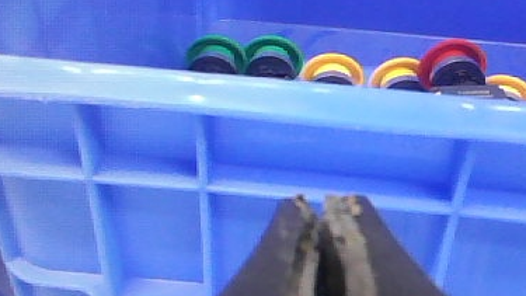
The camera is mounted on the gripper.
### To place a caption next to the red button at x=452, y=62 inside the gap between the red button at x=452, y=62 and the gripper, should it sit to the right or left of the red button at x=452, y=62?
left

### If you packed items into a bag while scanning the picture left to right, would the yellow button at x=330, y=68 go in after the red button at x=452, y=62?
no

